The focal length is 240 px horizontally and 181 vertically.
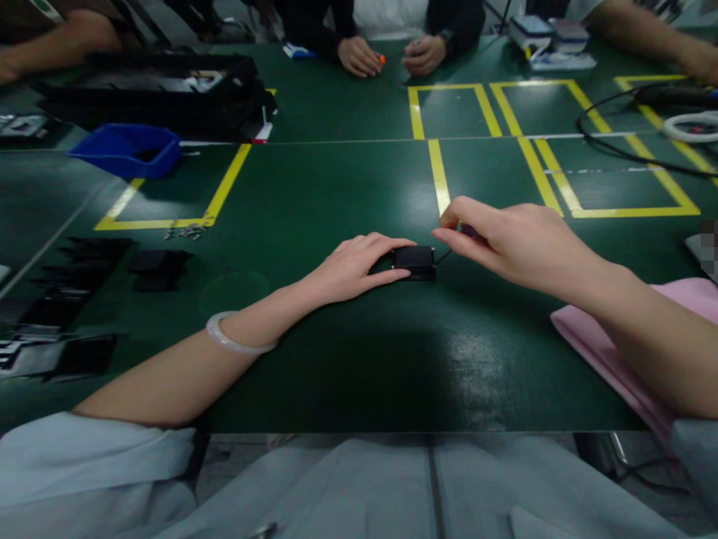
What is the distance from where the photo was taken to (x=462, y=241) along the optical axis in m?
0.168

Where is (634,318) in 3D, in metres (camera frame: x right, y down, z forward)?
(0.181, 0.043, 0.127)

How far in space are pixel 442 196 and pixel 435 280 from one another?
19.8cm

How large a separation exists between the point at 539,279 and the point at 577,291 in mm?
26

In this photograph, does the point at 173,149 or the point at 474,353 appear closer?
the point at 474,353

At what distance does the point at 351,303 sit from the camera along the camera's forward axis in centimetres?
29.3

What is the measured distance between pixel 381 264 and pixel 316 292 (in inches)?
4.06

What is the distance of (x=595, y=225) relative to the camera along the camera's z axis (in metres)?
0.299

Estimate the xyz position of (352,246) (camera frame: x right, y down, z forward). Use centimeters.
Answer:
(-0.6, -3.7, 28.9)

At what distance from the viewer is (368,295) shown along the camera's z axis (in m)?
0.295

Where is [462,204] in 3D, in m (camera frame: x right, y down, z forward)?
(0.071, -0.059, 0.153)

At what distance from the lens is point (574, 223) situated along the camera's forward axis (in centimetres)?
30.5

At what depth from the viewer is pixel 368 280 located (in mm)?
276

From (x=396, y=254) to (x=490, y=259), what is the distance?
0.143m

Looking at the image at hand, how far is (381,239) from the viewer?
288 mm

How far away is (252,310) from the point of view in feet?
0.848

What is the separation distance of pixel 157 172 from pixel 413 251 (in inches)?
20.08

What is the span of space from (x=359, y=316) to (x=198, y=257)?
26.5cm

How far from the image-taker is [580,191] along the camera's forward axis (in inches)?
13.21

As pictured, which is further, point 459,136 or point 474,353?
point 459,136
